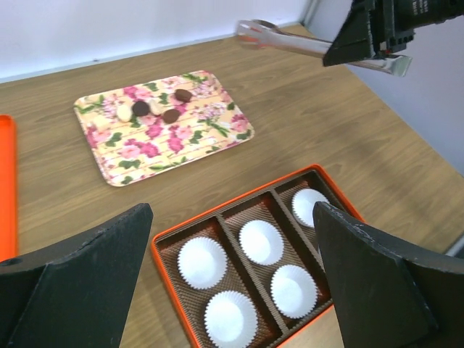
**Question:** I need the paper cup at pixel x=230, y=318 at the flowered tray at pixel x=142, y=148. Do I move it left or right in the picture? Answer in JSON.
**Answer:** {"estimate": "left"}

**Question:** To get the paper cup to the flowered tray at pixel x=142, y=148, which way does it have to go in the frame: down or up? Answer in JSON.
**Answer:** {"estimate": "up"}

